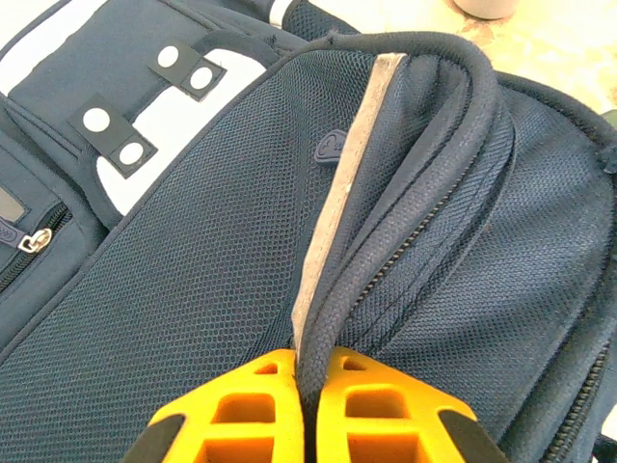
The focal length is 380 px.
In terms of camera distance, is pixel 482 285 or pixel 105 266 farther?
pixel 105 266

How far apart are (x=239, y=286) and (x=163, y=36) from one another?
205mm

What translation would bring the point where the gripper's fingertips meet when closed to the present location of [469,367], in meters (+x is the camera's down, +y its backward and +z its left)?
(0.001, 0.000, -0.041)

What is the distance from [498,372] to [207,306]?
85mm

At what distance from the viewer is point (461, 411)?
6.2 cm

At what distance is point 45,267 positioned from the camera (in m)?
0.201

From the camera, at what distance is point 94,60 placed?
24.2cm

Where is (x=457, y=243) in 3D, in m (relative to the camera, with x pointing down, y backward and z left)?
(0.004, -0.095, -0.039)

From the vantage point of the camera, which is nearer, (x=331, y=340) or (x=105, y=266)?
(x=331, y=340)

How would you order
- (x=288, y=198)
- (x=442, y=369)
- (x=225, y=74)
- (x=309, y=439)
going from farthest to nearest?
(x=225, y=74) > (x=288, y=198) > (x=442, y=369) > (x=309, y=439)

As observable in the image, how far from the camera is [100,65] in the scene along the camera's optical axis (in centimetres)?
23.9

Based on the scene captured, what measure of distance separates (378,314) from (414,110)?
0.053 m

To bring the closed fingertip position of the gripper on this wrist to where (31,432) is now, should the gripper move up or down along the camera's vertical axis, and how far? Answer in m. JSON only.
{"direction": "down", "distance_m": 0.035}

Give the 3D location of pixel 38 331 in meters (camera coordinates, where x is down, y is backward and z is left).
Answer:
(0.039, -0.142, 0.102)

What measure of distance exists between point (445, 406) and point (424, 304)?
0.033 m

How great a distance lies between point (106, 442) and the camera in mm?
119

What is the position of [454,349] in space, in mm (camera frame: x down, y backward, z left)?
(31, -95, -38)

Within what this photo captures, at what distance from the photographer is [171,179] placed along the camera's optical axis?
0.144 metres

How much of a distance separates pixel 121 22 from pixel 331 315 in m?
0.272

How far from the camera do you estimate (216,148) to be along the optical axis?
0.143 metres

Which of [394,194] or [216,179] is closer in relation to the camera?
[394,194]

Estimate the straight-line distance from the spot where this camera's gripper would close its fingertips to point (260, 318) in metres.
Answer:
0.026

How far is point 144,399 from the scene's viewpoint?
119mm

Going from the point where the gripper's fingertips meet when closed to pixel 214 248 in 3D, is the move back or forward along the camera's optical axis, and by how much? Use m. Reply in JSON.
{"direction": "forward", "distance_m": 0.034}

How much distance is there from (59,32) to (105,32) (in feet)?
0.113

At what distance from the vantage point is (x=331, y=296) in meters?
0.073

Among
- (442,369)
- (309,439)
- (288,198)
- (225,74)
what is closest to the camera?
(309,439)
